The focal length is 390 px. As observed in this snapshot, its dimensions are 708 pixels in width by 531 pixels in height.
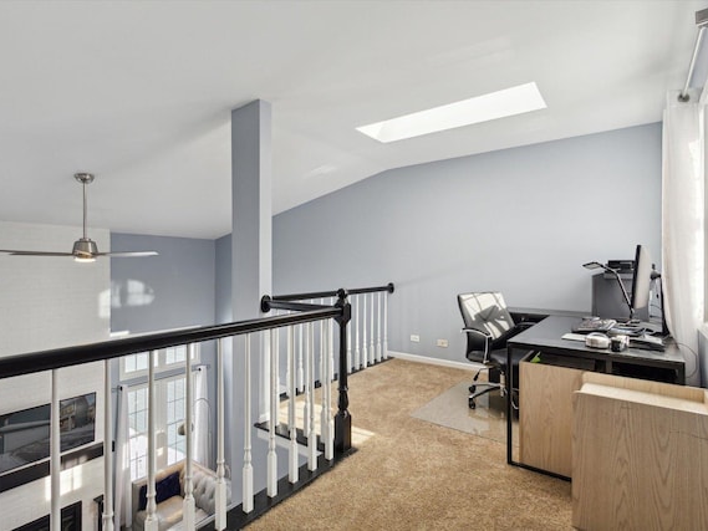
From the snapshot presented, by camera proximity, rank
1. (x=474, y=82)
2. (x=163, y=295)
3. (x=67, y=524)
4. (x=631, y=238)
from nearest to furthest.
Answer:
(x=474, y=82), (x=631, y=238), (x=67, y=524), (x=163, y=295)

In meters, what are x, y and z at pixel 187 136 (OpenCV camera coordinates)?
(-1.46, -1.13, 3.42)

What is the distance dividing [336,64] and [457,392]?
3061 mm

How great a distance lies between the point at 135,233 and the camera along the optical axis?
599 centimetres

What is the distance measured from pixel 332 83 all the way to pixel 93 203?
335 centimetres

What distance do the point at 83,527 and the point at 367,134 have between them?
20.0 feet

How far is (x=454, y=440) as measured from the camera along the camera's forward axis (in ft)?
9.11

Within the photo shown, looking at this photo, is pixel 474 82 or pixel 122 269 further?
pixel 122 269

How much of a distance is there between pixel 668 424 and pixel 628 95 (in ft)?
8.62

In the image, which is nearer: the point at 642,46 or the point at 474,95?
the point at 642,46

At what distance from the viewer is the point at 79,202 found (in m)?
4.46

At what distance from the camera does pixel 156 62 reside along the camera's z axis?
2.39 m

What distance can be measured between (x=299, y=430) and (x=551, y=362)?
1.76 m

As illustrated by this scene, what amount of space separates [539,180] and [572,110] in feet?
3.11

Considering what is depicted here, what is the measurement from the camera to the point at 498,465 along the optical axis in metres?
2.42

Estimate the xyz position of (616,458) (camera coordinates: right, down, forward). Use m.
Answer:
(1.16, 0.85, 1.74)

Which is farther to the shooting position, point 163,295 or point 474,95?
point 163,295

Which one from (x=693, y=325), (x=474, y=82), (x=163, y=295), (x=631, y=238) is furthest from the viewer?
(x=163, y=295)

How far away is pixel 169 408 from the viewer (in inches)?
267

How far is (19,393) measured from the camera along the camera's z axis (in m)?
4.88

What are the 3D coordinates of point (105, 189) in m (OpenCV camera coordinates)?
(-2.68, -0.82, 4.19)

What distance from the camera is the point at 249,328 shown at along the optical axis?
1.82 metres

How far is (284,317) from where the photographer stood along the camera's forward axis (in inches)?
79.6
